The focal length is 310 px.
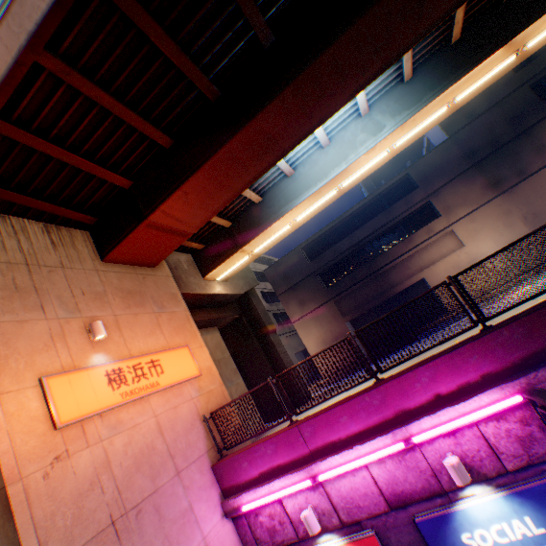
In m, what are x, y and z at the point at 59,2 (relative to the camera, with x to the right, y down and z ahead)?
(-3.55, -4.48, 5.28)

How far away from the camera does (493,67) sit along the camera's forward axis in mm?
11117

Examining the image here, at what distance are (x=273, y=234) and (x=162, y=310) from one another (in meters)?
6.11

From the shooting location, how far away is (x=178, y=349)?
9.73 meters

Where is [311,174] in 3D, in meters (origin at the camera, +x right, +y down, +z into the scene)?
(1.56, -4.00, 12.66)

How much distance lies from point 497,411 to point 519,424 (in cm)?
46

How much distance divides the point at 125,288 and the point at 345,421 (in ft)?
24.4

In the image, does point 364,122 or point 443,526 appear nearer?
point 443,526

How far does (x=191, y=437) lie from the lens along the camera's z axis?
8304 mm

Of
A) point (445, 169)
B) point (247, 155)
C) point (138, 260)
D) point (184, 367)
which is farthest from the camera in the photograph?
point (445, 169)

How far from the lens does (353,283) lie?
2733cm

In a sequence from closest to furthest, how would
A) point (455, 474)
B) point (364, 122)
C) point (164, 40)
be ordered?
point (455, 474)
point (164, 40)
point (364, 122)

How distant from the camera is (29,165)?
7.55m

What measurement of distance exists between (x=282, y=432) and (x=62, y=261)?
733cm

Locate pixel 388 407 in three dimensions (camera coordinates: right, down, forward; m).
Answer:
(2.50, 2.92, 6.55)

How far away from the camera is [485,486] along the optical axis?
18.8ft

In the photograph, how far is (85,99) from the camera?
7050 millimetres

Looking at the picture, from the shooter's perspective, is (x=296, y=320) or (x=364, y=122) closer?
(x=364, y=122)

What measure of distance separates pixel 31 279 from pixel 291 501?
8.18 metres

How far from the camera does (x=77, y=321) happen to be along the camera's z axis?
7.60m

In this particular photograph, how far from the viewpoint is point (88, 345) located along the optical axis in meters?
7.47

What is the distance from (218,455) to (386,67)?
11.6m

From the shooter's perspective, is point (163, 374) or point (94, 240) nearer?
point (163, 374)
